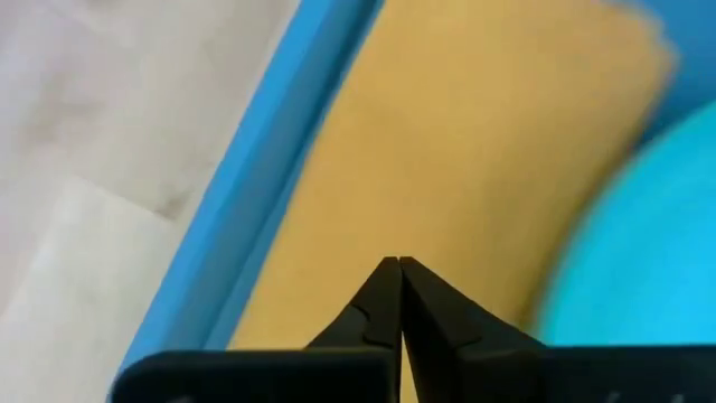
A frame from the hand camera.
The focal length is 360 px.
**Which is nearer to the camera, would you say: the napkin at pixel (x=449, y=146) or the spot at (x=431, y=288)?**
the spot at (x=431, y=288)

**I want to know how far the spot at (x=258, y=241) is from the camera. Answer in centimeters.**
about 14.9 centimeters

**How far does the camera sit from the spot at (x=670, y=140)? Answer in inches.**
about 5.5 inches

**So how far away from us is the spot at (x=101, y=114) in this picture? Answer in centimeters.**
about 14.9 centimeters

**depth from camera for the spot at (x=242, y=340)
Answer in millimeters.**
about 150 millimeters

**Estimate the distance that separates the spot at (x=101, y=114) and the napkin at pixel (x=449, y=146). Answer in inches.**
about 5.7 inches

